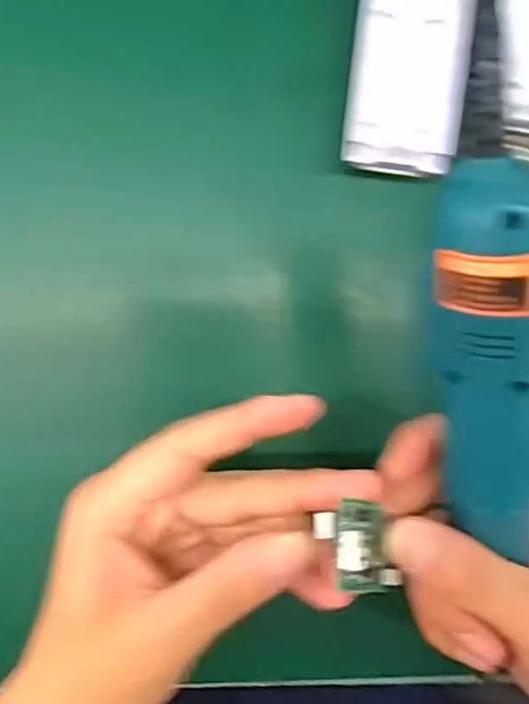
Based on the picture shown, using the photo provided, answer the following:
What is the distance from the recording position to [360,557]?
20.4 cm

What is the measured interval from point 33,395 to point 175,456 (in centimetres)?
33.9

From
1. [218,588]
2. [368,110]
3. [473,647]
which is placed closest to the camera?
[218,588]

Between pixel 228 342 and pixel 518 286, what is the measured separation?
15.89 inches

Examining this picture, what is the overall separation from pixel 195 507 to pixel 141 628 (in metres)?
0.044

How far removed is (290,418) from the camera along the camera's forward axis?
21.8cm

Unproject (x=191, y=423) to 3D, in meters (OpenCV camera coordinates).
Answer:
(-0.026, 0.024, 0.219)

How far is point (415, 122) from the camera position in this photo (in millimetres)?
287

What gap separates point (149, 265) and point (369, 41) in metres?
0.317

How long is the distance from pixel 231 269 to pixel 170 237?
6.1 cm

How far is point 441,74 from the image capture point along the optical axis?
0.287m

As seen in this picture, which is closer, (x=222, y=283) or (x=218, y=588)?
(x=218, y=588)

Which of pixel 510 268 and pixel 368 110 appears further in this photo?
pixel 368 110

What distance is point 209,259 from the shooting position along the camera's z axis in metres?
0.563

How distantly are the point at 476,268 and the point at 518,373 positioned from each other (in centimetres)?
3.6

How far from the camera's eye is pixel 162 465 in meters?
0.221

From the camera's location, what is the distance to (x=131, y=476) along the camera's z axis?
0.730 ft

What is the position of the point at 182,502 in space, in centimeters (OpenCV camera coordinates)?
(-3.1, 5.5, 23.5)

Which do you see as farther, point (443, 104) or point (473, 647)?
point (443, 104)

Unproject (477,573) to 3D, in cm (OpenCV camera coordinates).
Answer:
(7.0, 7.4, 22.4)

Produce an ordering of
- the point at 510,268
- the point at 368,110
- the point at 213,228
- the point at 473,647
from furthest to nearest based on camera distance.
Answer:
1. the point at 213,228
2. the point at 368,110
3. the point at 473,647
4. the point at 510,268

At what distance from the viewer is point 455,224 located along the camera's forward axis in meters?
0.183

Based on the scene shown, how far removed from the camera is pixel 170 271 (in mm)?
559
